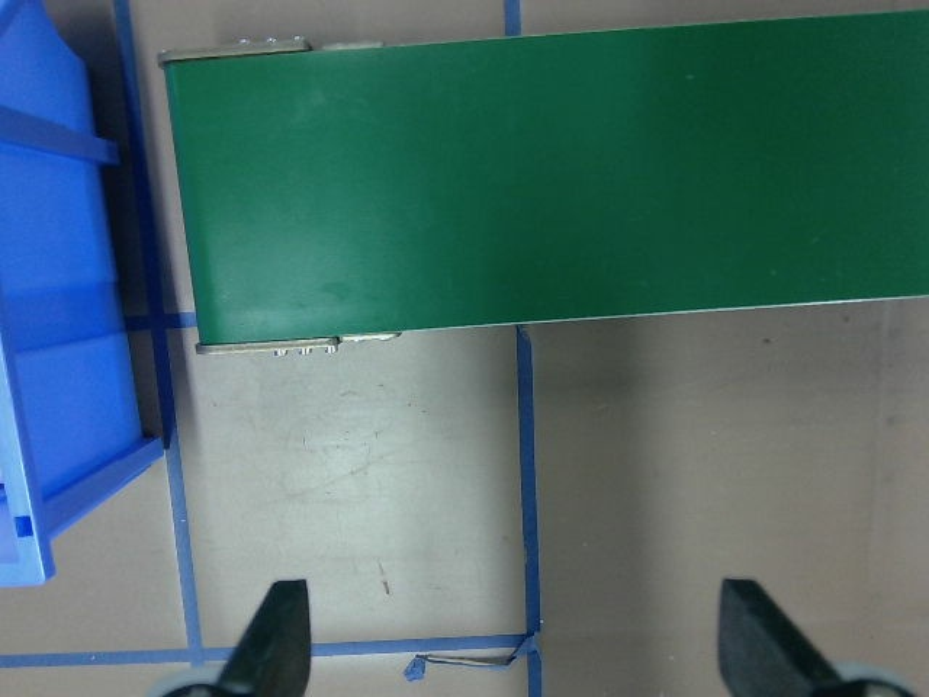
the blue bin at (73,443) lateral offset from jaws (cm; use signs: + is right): -23
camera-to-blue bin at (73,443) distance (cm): 37
